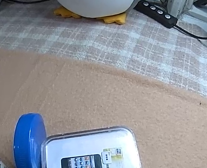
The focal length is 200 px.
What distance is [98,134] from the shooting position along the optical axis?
139mm

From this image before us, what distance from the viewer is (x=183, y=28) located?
276mm

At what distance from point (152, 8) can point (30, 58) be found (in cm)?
19.0

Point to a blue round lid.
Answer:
[29,146]

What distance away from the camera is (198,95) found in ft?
0.643

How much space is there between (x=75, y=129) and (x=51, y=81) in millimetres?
63

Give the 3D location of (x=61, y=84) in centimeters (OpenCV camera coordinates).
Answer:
(-4.3, -0.1, 19.9)

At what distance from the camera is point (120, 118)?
176mm

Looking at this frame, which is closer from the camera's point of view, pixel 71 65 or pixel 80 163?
pixel 80 163

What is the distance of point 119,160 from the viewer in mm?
126

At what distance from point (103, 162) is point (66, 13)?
0.228 meters

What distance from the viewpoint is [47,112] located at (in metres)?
0.179

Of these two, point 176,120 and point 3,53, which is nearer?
point 176,120

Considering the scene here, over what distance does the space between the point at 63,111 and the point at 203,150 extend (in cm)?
13.5

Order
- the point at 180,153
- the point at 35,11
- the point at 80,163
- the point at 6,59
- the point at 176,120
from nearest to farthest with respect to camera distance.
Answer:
the point at 80,163 < the point at 180,153 < the point at 176,120 < the point at 6,59 < the point at 35,11

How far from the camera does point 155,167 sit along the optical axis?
0.485ft

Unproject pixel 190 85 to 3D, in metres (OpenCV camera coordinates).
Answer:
(0.096, -0.002, 0.207)

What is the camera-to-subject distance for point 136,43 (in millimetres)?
245
